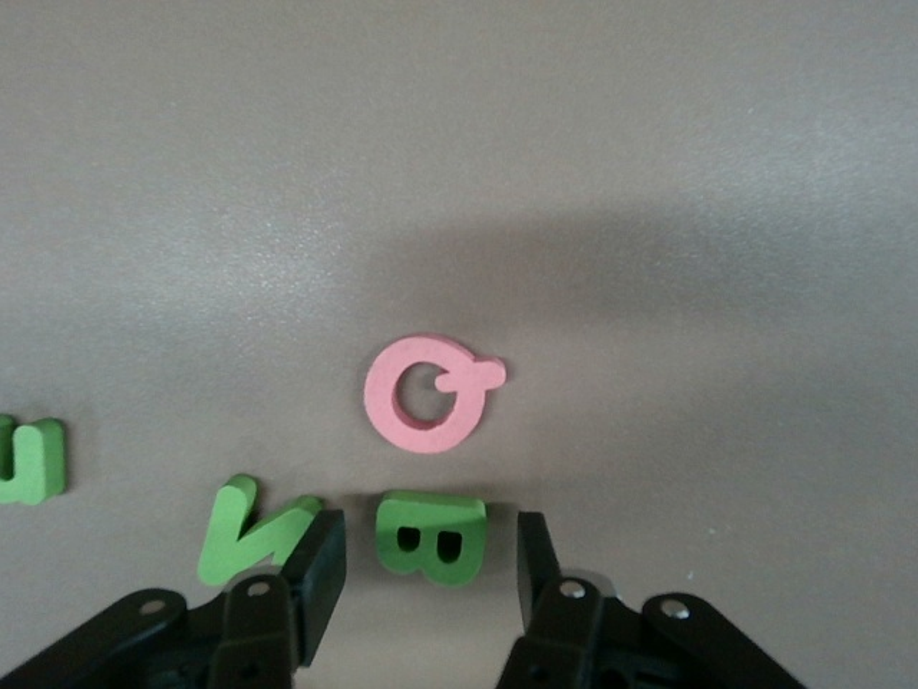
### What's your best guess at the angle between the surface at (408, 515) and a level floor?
4 deg.

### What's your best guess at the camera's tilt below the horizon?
82 deg.

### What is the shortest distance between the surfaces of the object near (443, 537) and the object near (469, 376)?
1.3 cm.

